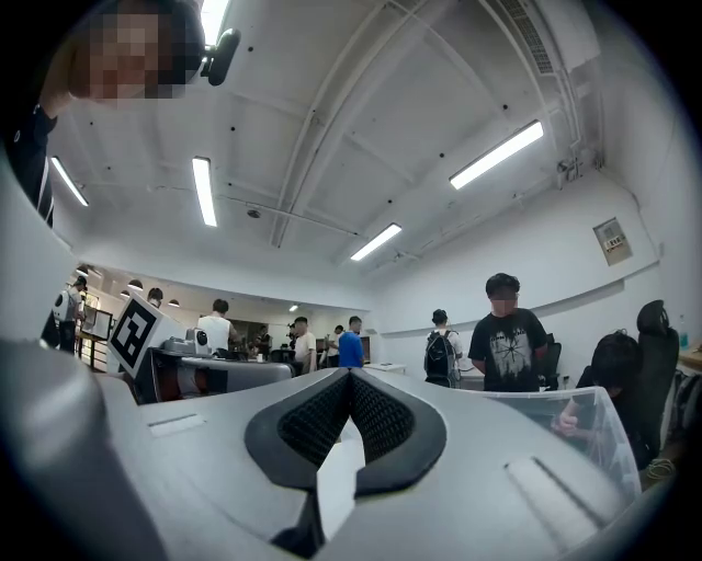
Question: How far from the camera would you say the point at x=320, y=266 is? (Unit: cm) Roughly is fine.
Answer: It's roughly 413 cm from the lens.

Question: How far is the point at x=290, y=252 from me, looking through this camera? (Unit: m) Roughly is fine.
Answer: It's about 3.79 m away.

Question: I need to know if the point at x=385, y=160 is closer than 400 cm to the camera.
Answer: Yes.

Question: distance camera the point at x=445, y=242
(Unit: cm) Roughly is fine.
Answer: The depth is 308 cm.

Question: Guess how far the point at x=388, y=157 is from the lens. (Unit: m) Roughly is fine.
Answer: I'd say 1.84 m.

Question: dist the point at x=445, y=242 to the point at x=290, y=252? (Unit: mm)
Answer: Looks like 3472 mm.

